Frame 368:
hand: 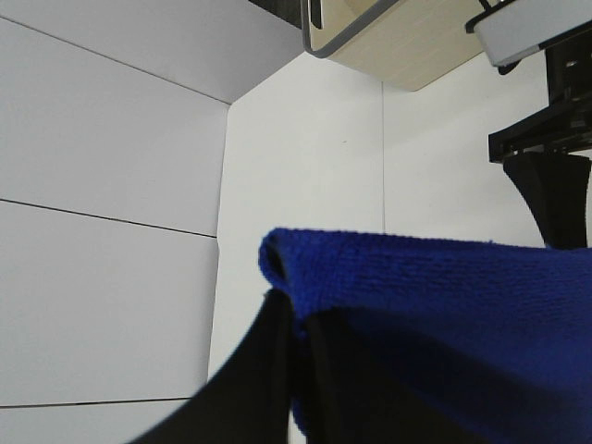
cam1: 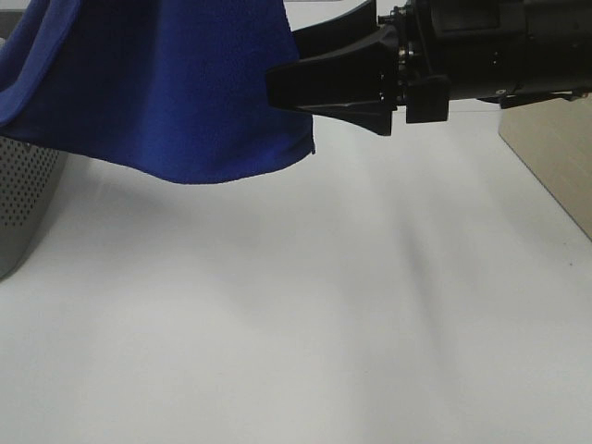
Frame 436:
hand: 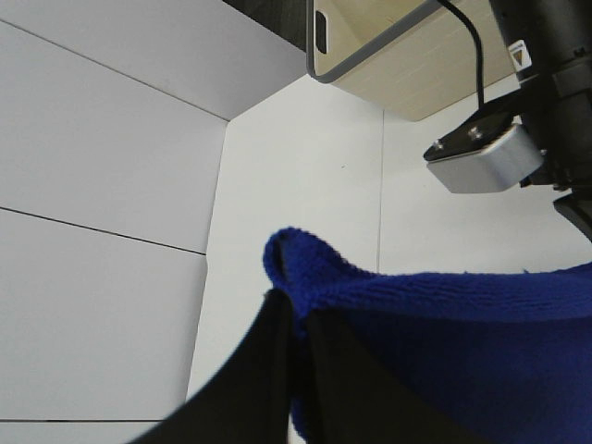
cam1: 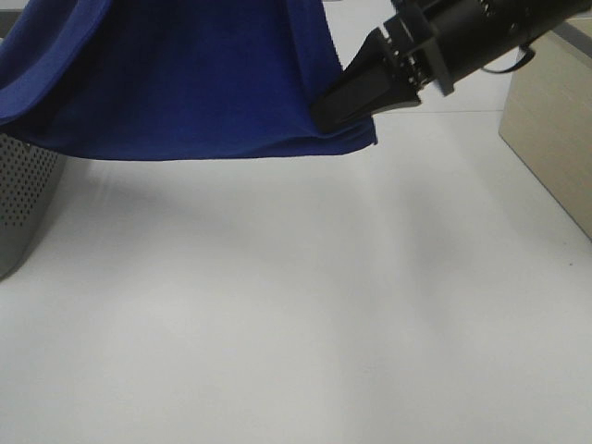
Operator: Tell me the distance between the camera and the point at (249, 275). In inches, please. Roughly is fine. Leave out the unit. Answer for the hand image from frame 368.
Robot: 41
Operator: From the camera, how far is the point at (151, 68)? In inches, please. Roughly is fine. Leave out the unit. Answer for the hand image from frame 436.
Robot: 45
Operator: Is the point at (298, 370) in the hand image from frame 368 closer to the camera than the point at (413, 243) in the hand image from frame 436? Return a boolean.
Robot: True
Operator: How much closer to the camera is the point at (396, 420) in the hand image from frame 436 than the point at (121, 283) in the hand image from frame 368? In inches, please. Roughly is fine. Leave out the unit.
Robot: 37
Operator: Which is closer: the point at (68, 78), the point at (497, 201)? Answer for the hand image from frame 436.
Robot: point at (497, 201)
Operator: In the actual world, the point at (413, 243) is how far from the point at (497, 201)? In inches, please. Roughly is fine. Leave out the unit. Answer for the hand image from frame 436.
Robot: 5
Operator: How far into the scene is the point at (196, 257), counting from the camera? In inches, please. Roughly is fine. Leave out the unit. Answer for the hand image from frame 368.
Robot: 45
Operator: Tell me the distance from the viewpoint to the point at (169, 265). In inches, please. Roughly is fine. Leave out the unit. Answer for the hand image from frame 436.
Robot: 43
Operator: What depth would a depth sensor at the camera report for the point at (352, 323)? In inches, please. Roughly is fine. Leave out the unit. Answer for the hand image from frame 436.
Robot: 4
